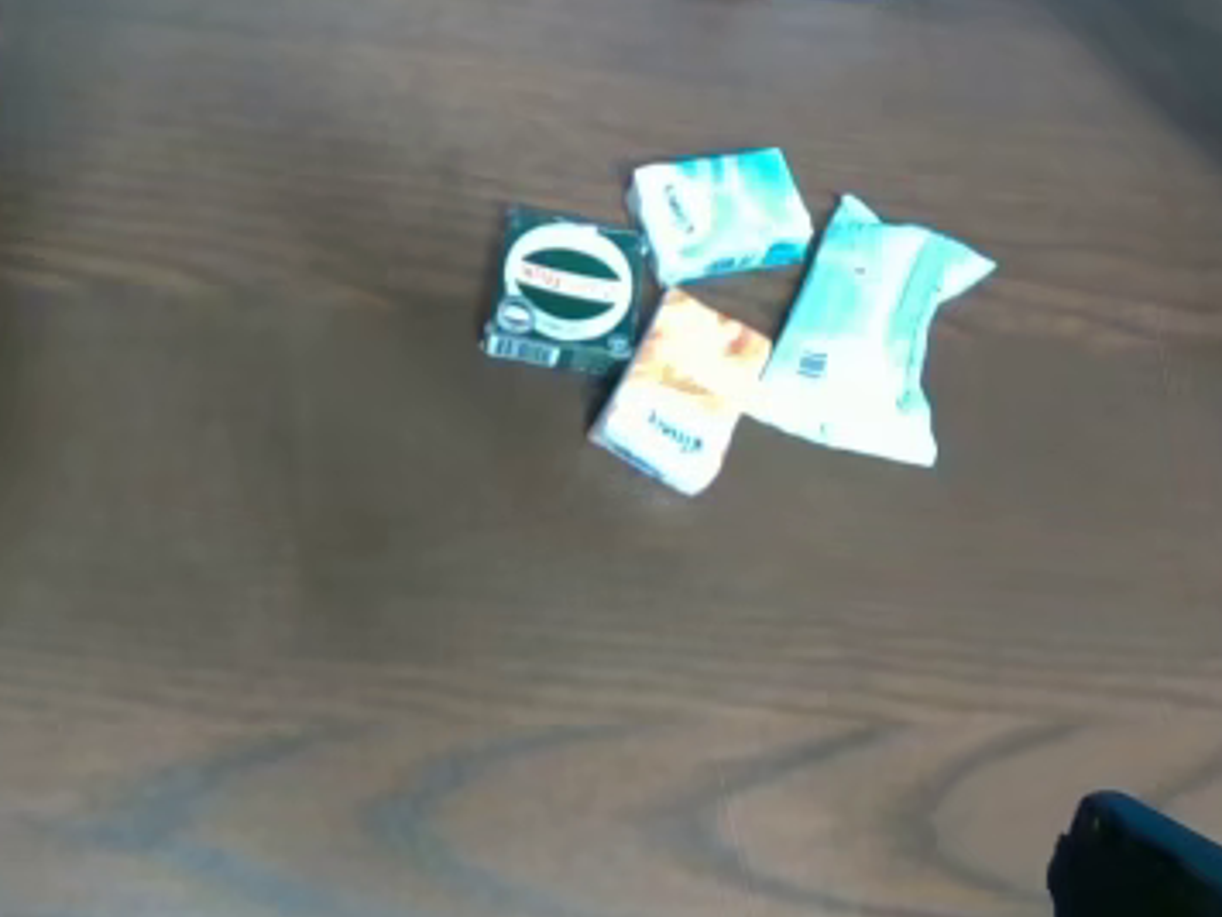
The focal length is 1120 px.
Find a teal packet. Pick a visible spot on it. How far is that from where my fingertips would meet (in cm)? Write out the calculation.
Where the fingertips would meet: pixel (496, 860), depth ≈ 9.5 cm
Teal packet: pixel (722, 211), depth ≈ 49.5 cm
Forward = object depth - fingertip depth = 49.5 - 9.5 = 40.0 cm
Right of the fingertips ≈ 9.6 cm
Down from the fingertips ≈ -14.7 cm
Total distance = √(forward² + right² + down²) = √(40.0² + 9.6² + (-14.7)²) = 43.7 cm
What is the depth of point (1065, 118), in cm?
58.1
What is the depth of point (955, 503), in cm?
49.6
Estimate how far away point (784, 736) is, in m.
0.450
